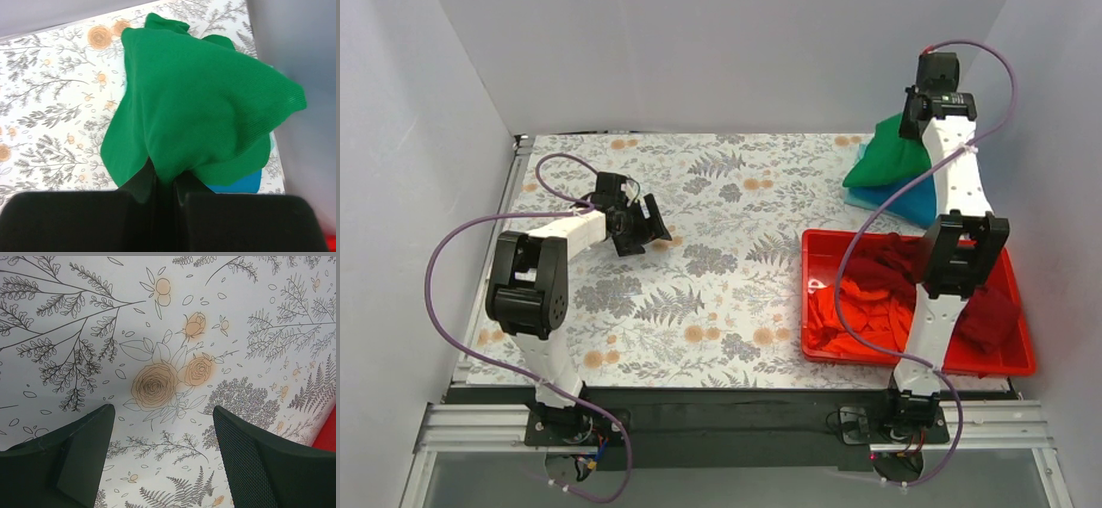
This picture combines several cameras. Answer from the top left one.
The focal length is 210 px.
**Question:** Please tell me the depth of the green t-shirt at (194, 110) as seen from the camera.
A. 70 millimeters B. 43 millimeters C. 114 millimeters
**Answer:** C. 114 millimeters

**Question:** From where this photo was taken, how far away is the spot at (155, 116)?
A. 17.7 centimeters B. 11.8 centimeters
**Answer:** B. 11.8 centimeters

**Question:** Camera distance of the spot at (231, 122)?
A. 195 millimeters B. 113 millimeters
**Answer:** B. 113 millimeters

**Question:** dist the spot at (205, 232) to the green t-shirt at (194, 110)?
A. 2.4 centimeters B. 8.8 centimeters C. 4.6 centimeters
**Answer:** B. 8.8 centimeters

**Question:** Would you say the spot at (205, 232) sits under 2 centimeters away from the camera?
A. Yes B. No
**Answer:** B. No

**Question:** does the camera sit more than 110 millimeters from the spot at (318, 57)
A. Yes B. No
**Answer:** A. Yes

